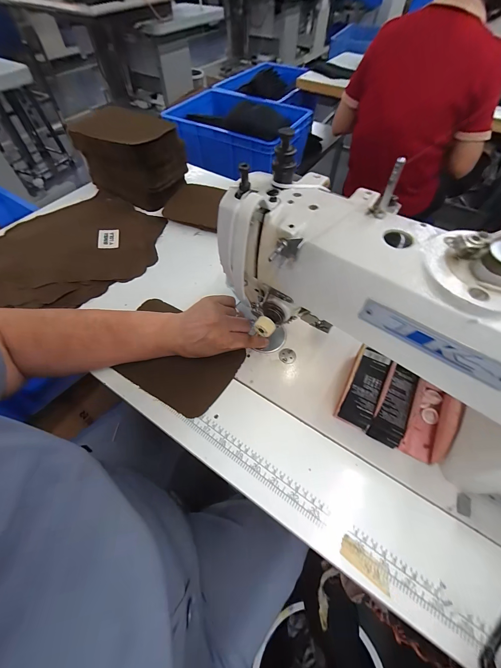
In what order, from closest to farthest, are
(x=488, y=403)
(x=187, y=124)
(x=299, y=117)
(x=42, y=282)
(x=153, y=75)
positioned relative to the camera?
(x=488, y=403) < (x=42, y=282) < (x=187, y=124) < (x=299, y=117) < (x=153, y=75)

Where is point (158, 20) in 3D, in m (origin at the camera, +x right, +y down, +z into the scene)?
(-0.479, -1.630, 1.415)

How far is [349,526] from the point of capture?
0.939 feet

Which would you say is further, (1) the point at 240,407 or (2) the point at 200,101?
(2) the point at 200,101

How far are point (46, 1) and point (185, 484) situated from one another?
2234 millimetres

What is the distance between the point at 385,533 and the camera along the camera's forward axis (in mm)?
283

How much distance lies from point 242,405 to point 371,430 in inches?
6.32

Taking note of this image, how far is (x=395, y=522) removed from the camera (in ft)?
0.948

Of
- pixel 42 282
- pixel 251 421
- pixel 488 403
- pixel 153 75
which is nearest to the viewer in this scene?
pixel 488 403

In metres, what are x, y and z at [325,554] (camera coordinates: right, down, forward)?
(0.074, 0.219, 0.271)

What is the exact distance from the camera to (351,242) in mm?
201

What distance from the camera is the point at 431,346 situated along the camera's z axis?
196 mm

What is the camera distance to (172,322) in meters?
0.366

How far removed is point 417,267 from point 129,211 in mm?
578

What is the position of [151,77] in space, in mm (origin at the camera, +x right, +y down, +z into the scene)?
(-733, -1897, 2011)

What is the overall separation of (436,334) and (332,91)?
4.779ft

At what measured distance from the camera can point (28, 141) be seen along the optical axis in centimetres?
186.0

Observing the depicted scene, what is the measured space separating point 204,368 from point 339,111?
1032mm

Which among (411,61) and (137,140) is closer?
(137,140)

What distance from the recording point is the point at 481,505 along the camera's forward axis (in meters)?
0.292

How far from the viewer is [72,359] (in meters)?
0.352

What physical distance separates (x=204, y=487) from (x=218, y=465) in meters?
0.497

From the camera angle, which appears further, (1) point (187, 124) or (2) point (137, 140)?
(1) point (187, 124)
